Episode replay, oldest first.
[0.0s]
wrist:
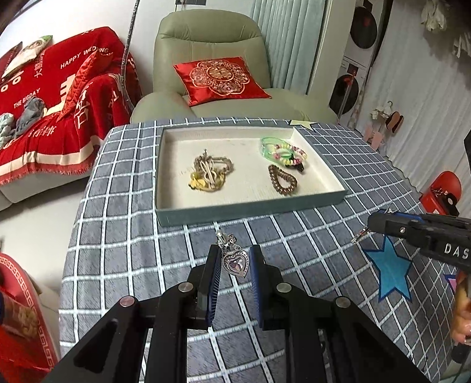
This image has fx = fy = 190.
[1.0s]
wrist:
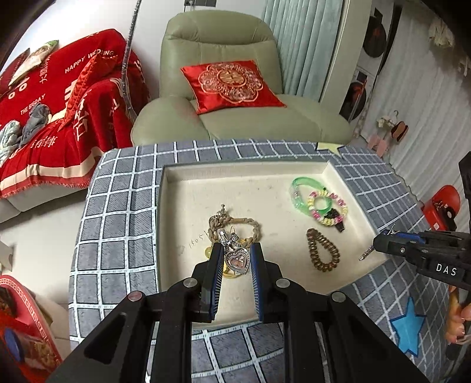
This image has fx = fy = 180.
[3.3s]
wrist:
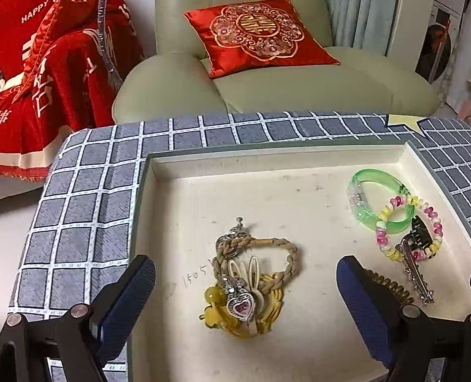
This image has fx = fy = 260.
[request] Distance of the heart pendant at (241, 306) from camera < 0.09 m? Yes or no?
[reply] No
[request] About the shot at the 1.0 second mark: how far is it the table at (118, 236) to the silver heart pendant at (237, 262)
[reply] About 0.168 m
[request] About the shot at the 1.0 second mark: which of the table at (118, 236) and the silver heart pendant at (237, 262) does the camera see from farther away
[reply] The table
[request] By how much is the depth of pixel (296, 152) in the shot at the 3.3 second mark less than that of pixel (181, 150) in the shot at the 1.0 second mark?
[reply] 0.078 m
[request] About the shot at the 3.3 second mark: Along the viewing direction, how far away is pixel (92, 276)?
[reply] About 0.180 m
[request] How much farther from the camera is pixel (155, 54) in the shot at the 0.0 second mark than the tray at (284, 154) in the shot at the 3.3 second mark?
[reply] 0.664 m
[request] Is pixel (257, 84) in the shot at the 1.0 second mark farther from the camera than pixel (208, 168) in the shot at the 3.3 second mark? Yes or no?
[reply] Yes
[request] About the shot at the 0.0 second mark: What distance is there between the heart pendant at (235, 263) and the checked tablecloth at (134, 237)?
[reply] About 0.157 m
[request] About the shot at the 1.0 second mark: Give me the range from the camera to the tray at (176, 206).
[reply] About 0.239 m
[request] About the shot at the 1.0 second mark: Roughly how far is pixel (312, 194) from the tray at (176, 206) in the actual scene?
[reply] About 0.197 m
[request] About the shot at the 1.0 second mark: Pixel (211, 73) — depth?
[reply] About 0.706 m
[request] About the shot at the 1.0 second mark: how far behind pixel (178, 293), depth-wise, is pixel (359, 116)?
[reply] About 1.577 m
